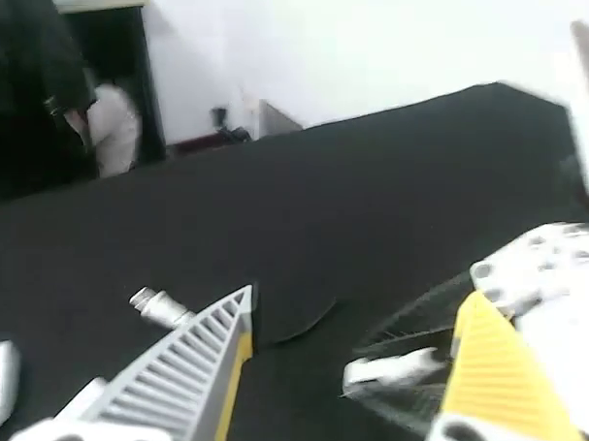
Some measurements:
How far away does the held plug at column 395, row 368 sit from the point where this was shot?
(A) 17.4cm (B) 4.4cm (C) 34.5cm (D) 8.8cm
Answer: A
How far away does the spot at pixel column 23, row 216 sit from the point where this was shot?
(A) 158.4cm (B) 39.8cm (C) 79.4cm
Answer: B
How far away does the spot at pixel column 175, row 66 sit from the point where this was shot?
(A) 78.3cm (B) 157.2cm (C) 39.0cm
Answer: B
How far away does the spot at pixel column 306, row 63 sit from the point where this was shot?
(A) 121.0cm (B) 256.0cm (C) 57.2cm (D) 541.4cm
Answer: A
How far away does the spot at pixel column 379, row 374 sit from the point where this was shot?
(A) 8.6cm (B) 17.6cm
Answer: B
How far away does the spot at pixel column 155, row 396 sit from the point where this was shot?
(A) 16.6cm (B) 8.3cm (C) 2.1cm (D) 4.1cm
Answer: B
